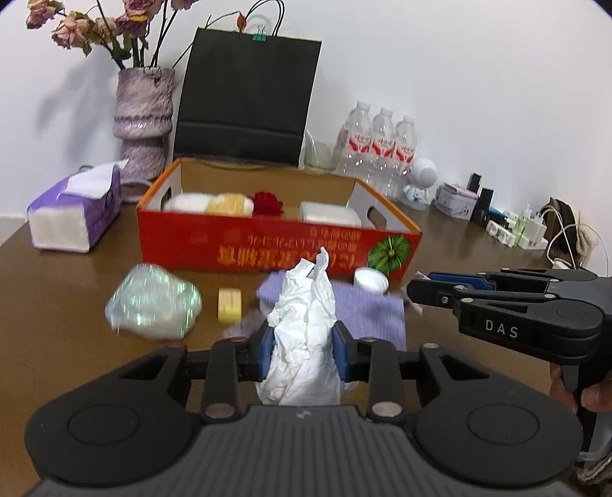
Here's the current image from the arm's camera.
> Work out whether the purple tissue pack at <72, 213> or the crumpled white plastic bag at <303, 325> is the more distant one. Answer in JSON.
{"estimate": "purple tissue pack"}
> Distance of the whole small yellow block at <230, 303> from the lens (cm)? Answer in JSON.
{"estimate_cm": 25}
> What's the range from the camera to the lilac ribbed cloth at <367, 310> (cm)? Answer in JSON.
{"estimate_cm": 27}
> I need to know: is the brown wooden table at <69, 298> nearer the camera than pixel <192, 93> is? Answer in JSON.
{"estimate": true}
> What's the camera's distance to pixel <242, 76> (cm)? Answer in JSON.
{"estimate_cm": 46}
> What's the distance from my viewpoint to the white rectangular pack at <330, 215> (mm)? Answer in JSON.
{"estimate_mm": 403}
